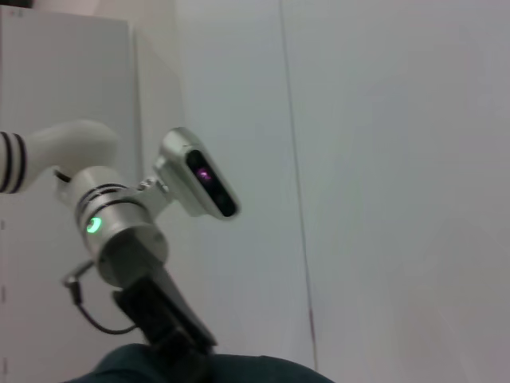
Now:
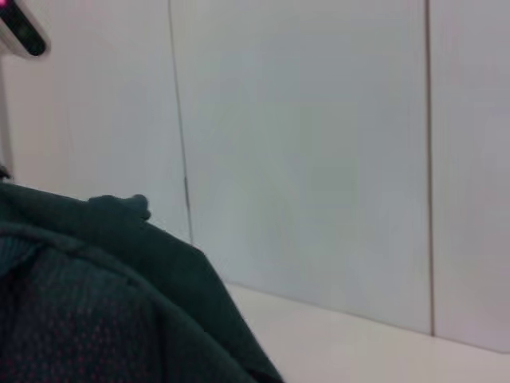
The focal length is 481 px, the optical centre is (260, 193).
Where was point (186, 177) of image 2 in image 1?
[314, 309]
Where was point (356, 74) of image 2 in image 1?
[490, 222]
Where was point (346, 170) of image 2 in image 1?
[487, 317]
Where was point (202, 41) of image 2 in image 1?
[330, 185]
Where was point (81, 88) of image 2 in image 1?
[218, 220]
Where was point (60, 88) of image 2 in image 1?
[199, 220]
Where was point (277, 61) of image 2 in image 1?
[405, 206]
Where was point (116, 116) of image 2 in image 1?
[249, 246]
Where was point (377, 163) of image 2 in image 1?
out of view
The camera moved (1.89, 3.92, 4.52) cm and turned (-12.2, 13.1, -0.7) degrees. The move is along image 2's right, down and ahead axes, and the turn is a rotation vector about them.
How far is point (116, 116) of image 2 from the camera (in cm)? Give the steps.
In image 1: (249, 246)
Lens distortion: small
Corrected for the turn = (249, 246) rotated by (12.2, -13.1, 0.7) degrees = (136, 142)
Parallax in y = 142 - 116 = 26 px
Pixels from centre = 142 - 193 = -51 px
Depth = (focal length × move down - pixels from centre × move ahead) / parallax = (481 × 3.92 - (-51) × 4.52) / 26 = (1885.52 - (-230.52)) / 26 = 2116.04 / 26 = 81.4 cm
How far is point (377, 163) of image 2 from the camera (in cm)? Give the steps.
In image 1: out of view, so can't triangulate
Depth by eye ≈ 47.4 cm
